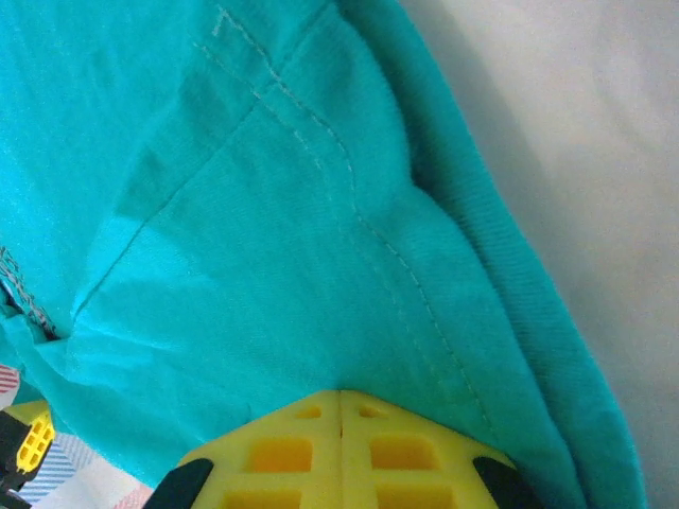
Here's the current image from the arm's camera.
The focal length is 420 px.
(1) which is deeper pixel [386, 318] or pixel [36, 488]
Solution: pixel [36, 488]
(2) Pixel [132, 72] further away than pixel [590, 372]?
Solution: yes
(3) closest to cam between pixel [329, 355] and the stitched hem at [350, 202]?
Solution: the stitched hem at [350, 202]
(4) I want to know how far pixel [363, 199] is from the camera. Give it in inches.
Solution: 2.6in
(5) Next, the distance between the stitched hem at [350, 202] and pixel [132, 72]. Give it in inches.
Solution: 2.7in
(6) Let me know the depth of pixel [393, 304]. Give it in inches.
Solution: 2.9in
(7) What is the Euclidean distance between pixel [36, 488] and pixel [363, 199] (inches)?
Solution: 32.4in
